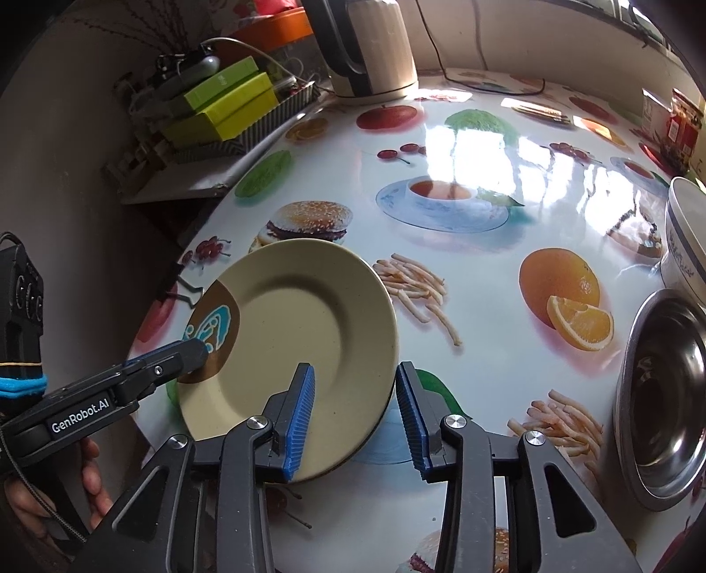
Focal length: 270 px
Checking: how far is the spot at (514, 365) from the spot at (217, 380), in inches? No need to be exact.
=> 7 inches
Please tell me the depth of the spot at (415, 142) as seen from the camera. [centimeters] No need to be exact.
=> 25 centimeters
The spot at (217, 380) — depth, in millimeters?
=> 154 millimeters
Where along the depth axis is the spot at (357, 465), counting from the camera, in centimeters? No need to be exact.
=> 13 centimeters
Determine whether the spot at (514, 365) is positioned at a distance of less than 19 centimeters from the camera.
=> yes
